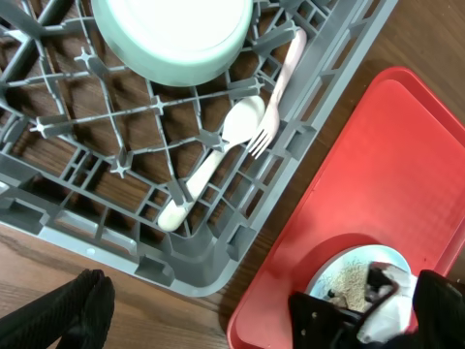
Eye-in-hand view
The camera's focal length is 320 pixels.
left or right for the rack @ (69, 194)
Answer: left
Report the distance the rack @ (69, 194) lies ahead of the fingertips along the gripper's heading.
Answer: 0.17 meters
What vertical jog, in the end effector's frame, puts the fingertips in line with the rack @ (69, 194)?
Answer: 0.07 meters down
